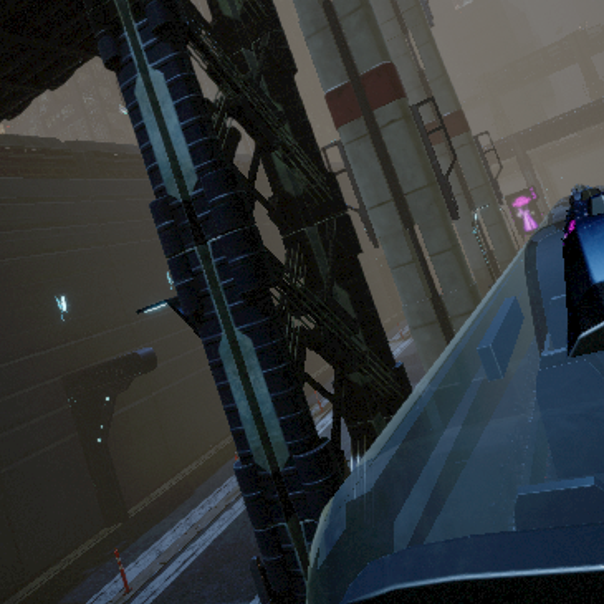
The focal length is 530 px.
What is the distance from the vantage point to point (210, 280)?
578 centimetres

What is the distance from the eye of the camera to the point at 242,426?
5.92 m

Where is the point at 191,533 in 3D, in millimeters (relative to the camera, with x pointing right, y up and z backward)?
(-2857, -5880, -15331)

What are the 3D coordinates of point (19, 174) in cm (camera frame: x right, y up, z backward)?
(-1018, 473, -1918)

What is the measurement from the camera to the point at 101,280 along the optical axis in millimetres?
20772

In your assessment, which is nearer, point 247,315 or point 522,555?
point 522,555

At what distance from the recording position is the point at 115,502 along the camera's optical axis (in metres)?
18.5

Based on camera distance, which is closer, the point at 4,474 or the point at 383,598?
the point at 383,598

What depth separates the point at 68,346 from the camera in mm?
18784

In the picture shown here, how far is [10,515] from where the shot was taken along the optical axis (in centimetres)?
1648

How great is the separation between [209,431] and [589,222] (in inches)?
887

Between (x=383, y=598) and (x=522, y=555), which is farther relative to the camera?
(x=383, y=598)

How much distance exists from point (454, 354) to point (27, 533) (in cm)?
1305

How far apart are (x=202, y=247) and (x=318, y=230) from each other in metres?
2.49

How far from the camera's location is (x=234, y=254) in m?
5.48

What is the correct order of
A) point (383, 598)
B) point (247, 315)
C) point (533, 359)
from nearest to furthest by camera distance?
point (383, 598)
point (247, 315)
point (533, 359)

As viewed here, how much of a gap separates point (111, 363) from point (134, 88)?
42.1 ft

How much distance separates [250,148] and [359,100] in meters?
38.1

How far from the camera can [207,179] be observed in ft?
17.9

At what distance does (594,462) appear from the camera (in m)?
3.53

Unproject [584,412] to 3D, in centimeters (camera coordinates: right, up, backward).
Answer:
(187, -70, -355)

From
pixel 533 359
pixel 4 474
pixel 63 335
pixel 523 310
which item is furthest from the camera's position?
pixel 523 310

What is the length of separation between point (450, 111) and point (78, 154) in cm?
1627
